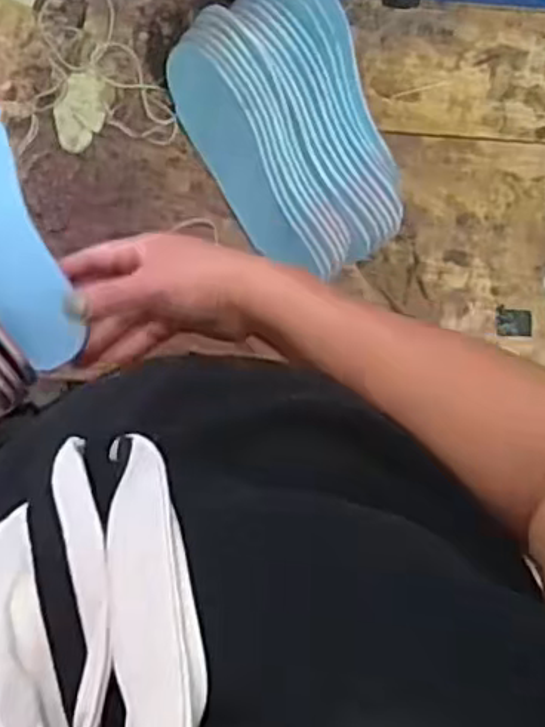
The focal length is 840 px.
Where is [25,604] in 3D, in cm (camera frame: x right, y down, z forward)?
(-6.6, 6.2, 23.4)

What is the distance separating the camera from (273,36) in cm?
64.6

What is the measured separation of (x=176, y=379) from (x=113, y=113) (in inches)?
15.45

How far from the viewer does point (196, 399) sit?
0.391 meters

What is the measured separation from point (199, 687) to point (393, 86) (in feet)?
2.055

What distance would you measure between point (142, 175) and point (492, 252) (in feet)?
1.048

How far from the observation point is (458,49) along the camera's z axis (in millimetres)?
730

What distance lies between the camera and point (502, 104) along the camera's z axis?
740 mm

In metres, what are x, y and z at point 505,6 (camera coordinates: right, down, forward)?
(0.210, -0.323, 0.716)

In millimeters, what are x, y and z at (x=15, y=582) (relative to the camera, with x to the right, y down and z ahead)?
(-70, 57, 237)

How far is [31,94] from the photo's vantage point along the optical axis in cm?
69.2

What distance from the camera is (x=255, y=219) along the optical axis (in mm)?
701

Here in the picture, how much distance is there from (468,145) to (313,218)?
0.178 metres

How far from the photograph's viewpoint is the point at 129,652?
0.212 metres

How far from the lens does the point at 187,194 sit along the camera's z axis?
71.6 cm

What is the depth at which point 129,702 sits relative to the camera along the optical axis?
206mm
